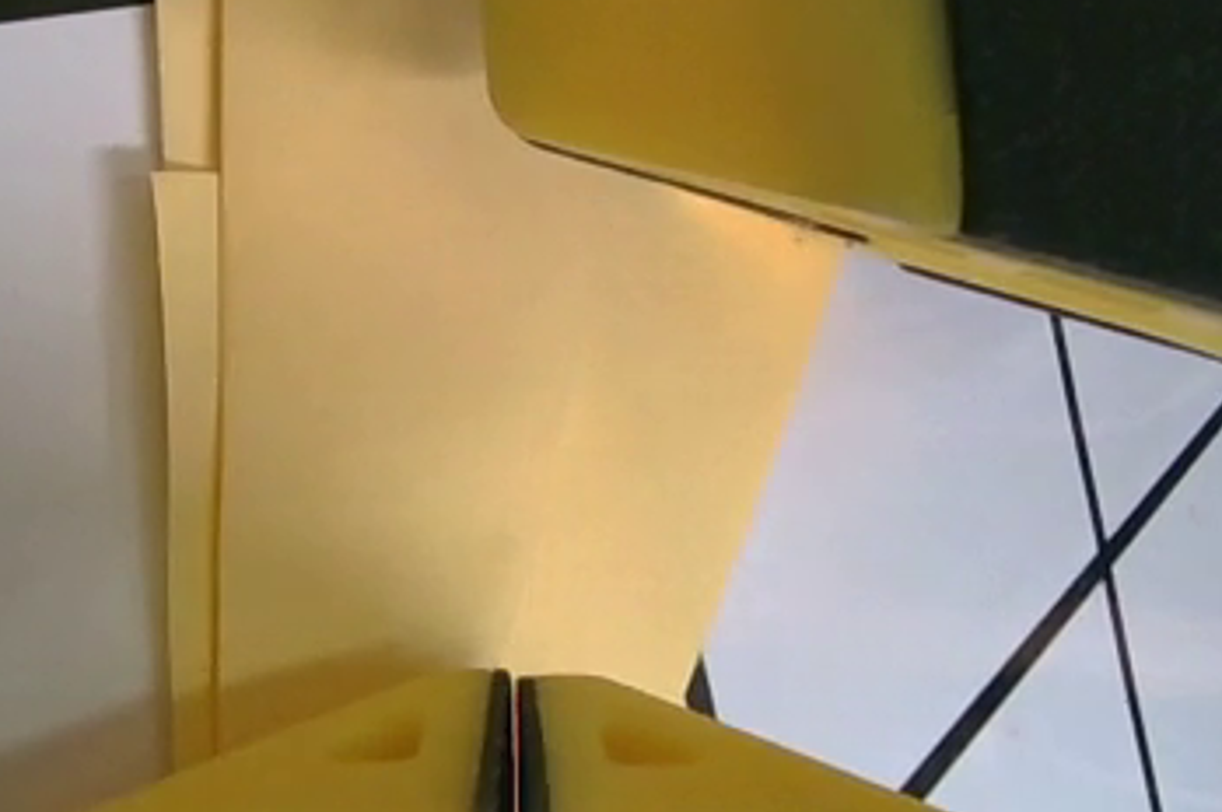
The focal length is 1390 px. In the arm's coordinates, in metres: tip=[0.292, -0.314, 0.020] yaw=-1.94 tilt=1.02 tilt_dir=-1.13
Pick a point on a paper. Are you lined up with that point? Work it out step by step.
Paper: pixel (463, 295)
Going straight down, the gripper lands at: (385, 718)
Error right in the picture: about 0.007 m
Error up in the picture: about 0.033 m
Picture right, in the arm's axes = (cos(yaw), sin(yaw)) = (cos(-1.94), sin(-1.94)) = (-0.361, -0.933)
Picture up, in the arm's axes = (-sin(yaw), cos(yaw)) = (0.933, -0.361)
Move = error right * picture right + error up * picture up = 0.007 * (-0.361, -0.933) + 0.033 * (0.933, -0.361) = (0.028, -0.018) m
Goal = tip + move = (0.292, -0.314) + (0.028, -0.018) = (0.320, -0.332) m
Length of the move = sqrt(0.028^2 + (-0.018)^2) = 0.033 m
Lined up (within 0.02 m)? 0.033 >= 0.02, so no
